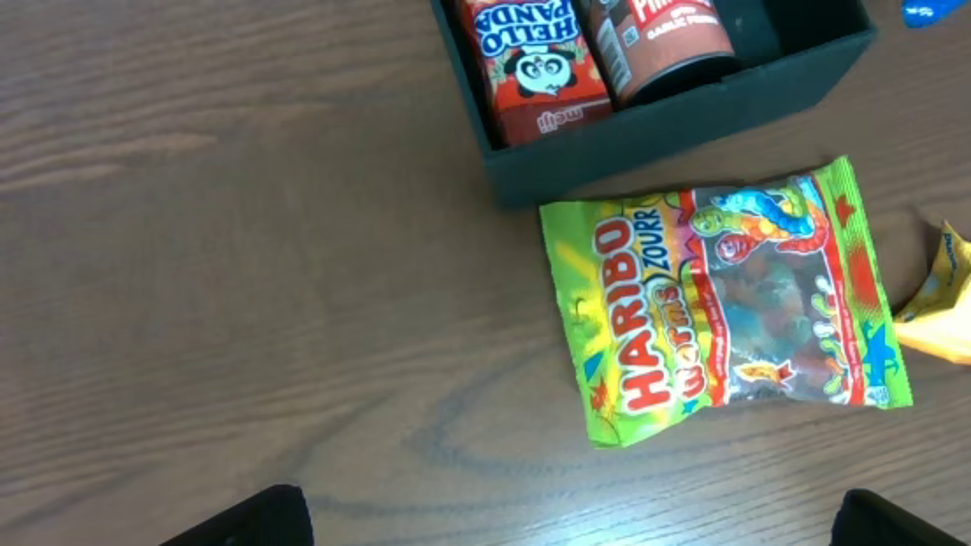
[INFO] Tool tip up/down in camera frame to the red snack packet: up
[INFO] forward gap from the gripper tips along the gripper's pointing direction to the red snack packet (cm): 25
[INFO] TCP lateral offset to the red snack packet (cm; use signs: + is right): -1
